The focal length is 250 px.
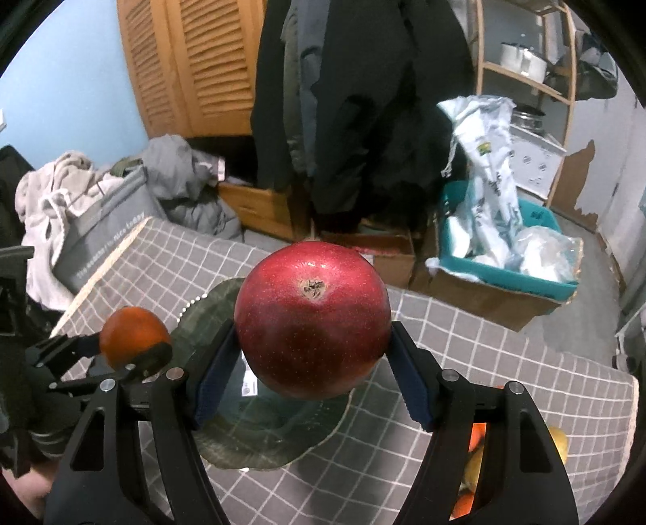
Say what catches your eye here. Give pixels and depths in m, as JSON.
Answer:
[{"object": "teal bin", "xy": [513, 263], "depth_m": 0.390}, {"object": "orange", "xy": [134, 335], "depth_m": 0.144}, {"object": "big red apple", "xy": [310, 327], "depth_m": 0.082}]

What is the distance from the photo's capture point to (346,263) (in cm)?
9.5

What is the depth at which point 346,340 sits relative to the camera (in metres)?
0.083

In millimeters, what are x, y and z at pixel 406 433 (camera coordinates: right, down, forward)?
(100, 181, 203)

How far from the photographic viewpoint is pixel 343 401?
23.0 cm

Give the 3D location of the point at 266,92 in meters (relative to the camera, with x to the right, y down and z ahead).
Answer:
(-0.104, -0.386, 0.468)

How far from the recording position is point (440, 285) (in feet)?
1.486

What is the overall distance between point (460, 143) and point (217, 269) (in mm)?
468

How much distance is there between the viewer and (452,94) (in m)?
0.361

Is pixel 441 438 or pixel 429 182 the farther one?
pixel 429 182

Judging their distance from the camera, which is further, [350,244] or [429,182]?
[350,244]

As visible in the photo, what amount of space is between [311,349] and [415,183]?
0.522 m

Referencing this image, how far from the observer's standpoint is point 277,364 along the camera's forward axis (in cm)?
8.4

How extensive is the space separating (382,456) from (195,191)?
0.852m

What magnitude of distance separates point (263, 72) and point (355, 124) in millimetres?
262

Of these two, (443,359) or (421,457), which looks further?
(443,359)

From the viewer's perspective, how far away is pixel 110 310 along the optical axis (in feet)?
1.149

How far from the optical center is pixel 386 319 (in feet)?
0.312
